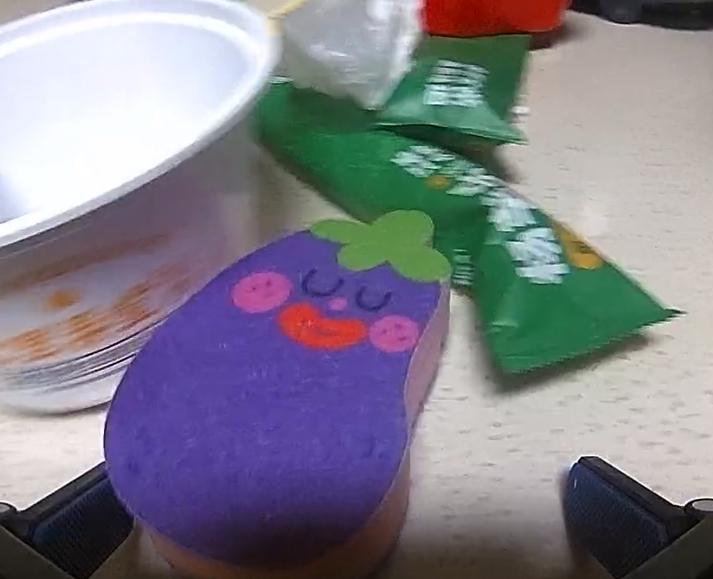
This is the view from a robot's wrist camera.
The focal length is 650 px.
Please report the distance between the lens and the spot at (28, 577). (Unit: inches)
Close to 2.7 inches.
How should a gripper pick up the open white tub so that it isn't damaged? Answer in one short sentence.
Grip its thin wall or rim gently so that it doesn't bend or crack.
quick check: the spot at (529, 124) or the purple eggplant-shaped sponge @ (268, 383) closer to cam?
The purple eggplant-shaped sponge @ (268, 383), by the look of it.
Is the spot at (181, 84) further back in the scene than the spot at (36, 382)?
yes
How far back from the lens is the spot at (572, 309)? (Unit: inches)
Roughly 6.4 inches from the viewpoint.
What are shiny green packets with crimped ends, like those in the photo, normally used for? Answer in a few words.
Packaging small products, such as snacks
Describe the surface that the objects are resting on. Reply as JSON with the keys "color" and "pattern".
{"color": "light beige", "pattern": "speckled"}
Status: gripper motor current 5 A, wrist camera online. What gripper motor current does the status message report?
5 A
